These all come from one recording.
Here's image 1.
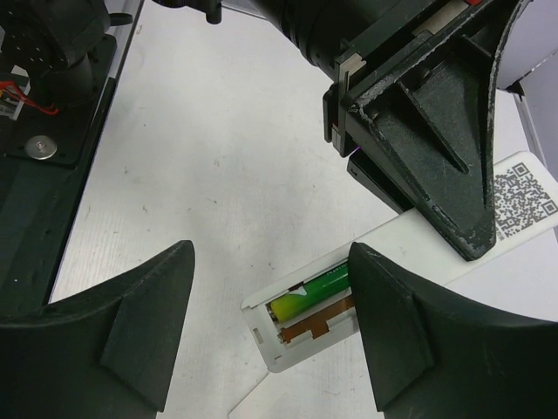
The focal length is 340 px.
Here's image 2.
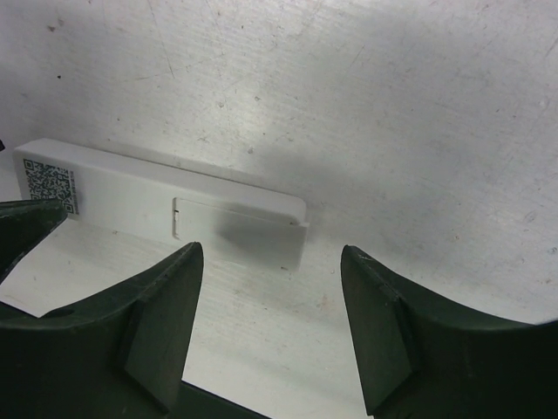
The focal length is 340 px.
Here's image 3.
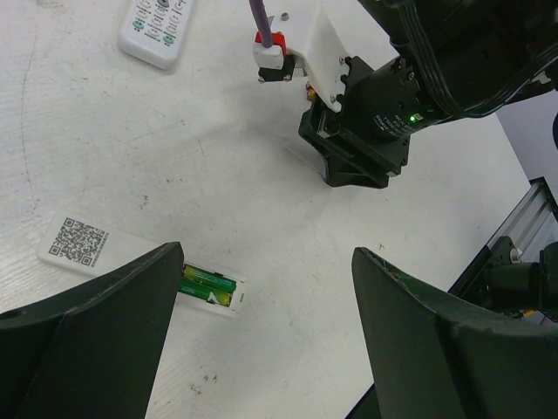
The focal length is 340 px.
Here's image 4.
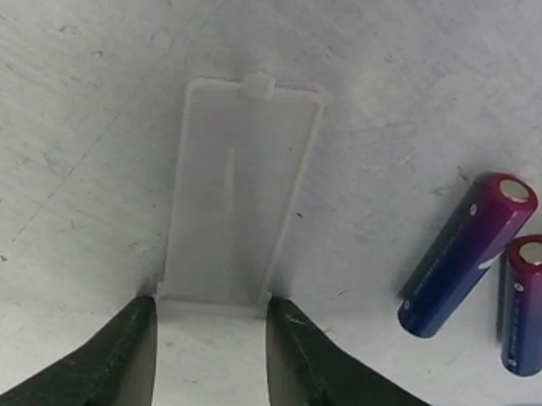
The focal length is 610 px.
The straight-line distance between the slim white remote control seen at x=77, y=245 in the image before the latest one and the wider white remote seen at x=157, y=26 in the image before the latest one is nineteen centimetres.
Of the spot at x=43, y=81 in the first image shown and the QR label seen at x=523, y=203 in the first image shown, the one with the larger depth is the spot at x=43, y=81 in the first image shown.
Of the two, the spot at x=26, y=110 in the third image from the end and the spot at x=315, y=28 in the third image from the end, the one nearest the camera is the spot at x=315, y=28 in the third image from the end.
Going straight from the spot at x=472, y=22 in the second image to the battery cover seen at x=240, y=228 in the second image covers twelve centimetres.
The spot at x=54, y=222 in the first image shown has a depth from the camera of thirty-five centimetres.
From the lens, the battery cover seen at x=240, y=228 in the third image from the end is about sixteen centimetres away.
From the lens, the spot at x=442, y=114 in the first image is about fifteen centimetres away.
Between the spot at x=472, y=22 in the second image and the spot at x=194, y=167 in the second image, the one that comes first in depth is the spot at x=472, y=22 in the second image.
